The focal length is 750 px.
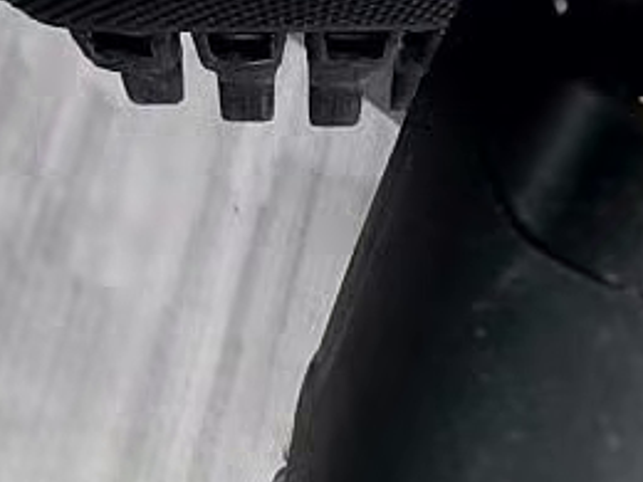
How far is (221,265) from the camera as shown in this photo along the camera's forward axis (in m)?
1.028

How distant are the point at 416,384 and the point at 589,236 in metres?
0.022

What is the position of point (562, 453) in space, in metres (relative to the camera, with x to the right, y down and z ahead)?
(0.022, 0.019, 0.070)

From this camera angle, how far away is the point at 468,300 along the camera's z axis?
2.58 inches

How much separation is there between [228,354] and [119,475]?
0.217 meters

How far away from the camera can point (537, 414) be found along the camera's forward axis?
68mm

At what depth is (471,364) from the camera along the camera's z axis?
0.223 feet

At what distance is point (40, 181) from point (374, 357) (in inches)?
30.58

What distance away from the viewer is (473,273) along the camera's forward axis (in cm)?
6.4

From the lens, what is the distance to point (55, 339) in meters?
0.821

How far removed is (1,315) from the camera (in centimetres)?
76.4

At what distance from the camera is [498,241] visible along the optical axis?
62 mm

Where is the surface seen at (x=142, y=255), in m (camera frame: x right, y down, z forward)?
(-0.217, 0.017, 0.913)

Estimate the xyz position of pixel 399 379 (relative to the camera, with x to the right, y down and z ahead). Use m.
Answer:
(0.007, 0.013, 0.072)

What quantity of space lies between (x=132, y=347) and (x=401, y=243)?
88.1 centimetres

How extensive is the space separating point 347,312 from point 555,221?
2.6cm

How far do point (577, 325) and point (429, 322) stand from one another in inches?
0.50

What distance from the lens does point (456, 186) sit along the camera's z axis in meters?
0.063
